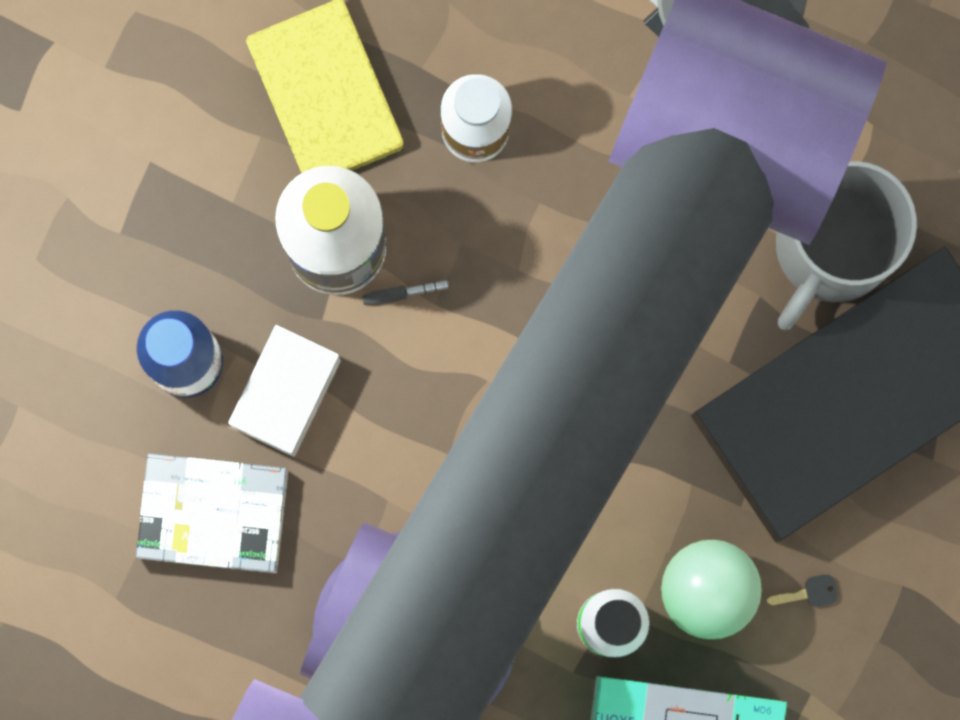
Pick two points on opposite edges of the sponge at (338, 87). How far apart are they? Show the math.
Actual size ≈ 7.1 cm
Opposite edges: (277, 113), (373, 73)
Apparent size = sqrt((373 - 277)^2 + (113 - 73)^2) = 104 px
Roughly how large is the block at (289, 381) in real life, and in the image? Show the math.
Actual size ≈ 7.4 cm
Opposite edges: (261, 440), (309, 341)
Apparent size = sqrt((309 - 261)^2 + (440 - 341)^2) = 110 px
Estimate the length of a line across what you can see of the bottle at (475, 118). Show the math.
Actual size ≈ 4.6 cm
Opposite edges: (441, 118), (510, 118)
Apparent size = 510 - 441 = 69 px
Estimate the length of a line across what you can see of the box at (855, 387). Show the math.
Actual size ≈ 10.3 cm
Opposite edges: (817, 330), (902, 458)
Apparent size = sqrt((902 - 817)^2 + (458 - 330)^2) = 154 px
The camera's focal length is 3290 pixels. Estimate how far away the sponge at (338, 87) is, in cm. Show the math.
Depth = focal length * actual size / apparent size = 3290 * 7.1 / 104 = 224.6 cm
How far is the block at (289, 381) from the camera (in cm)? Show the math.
Depth = focal length * actual size / apparent size = 3290 * 7.4 / 110 = 221.3 cm
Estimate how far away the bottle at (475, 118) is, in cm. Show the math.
Depth = focal length * actual size / apparent size = 3290 * 4.6 / 69 = 219.3 cm
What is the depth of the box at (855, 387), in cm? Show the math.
Depth = focal length * actual size / apparent size = 3290 * 10.3 / 154 = 220.0 cm
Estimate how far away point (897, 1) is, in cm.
227.8
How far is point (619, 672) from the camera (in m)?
2.24
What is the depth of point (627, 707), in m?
2.16
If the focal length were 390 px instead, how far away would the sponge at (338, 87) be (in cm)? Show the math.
Depth = focal length * actual size / apparent size = 390 * 7.1 / 104 = 26.6 cm
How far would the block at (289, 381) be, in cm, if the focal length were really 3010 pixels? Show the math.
Depth = focal length * actual size / apparent size = 3010 * 7.4 / 110 = 202.5 cm
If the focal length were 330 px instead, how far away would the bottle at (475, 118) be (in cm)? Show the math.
Depth = focal length * actual size / apparent size = 330 * 4.6 / 69 = 22.0 cm
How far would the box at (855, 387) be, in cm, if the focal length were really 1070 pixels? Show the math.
Depth = focal length * actual size / apparent size = 1070 * 10.3 / 154 = 71.6 cm
